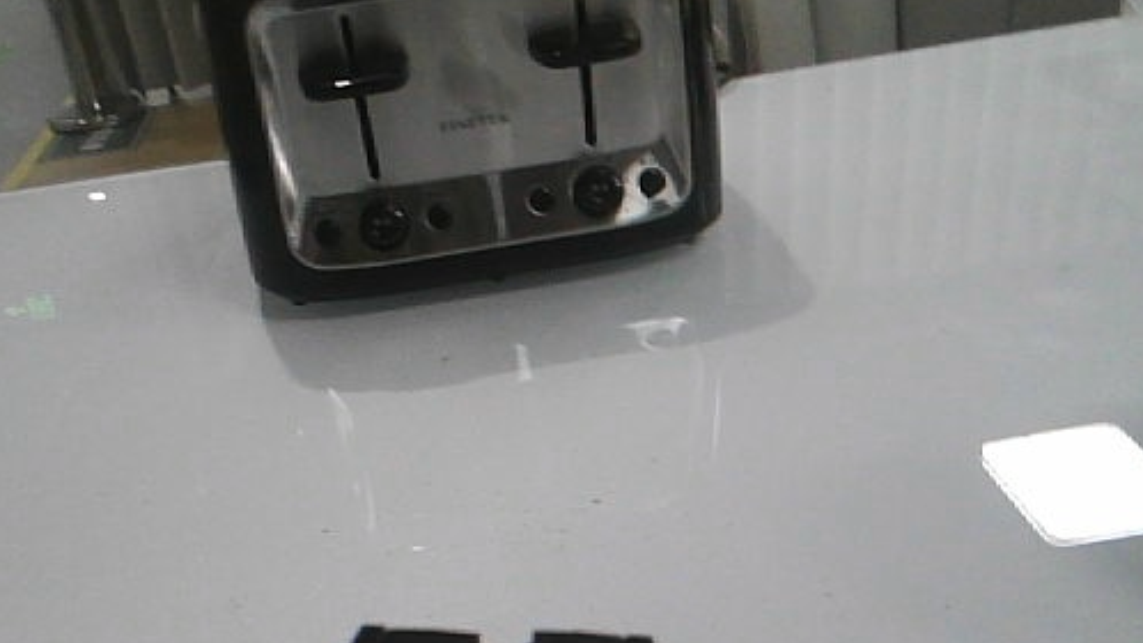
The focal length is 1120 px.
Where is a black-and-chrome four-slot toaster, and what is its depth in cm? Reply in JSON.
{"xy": [441, 118], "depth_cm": 57.4}
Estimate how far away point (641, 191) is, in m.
0.60
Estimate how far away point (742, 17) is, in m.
1.21
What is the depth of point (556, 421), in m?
0.50
